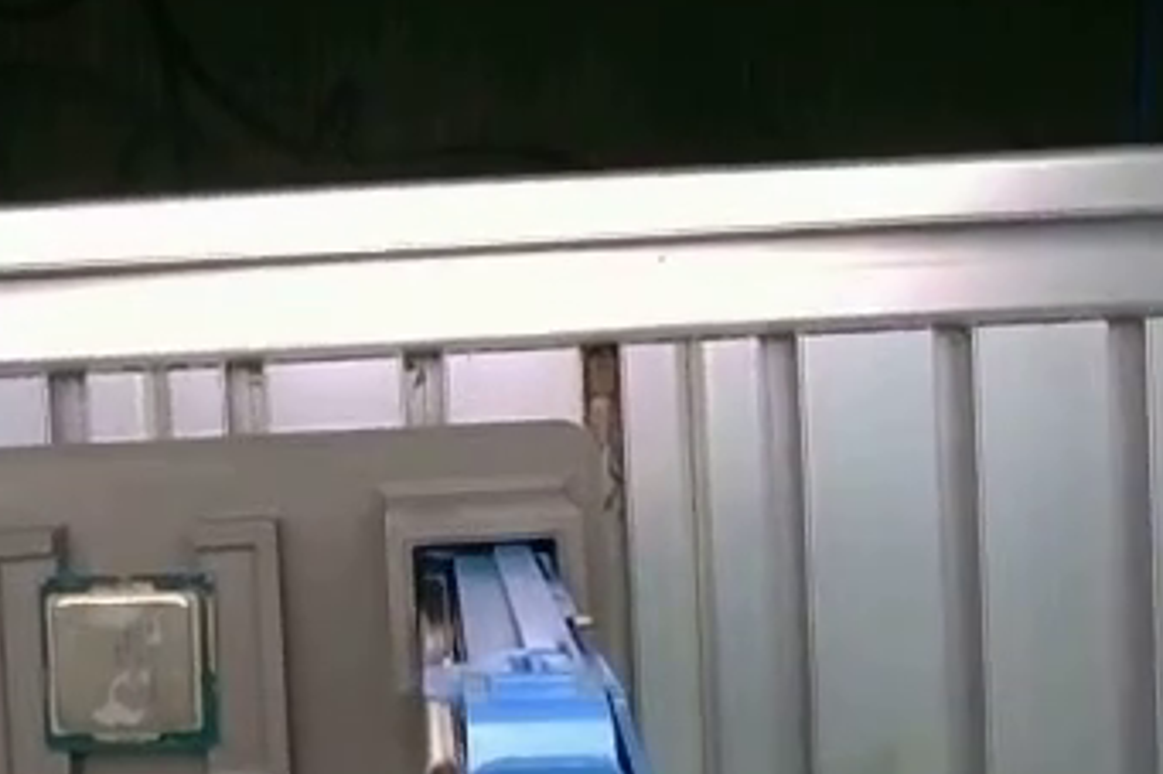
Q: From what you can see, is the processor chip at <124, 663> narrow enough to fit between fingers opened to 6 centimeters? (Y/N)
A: Y.
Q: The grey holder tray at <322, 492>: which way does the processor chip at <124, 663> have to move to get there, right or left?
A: right
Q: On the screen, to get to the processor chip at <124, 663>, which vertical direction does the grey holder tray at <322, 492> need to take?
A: down
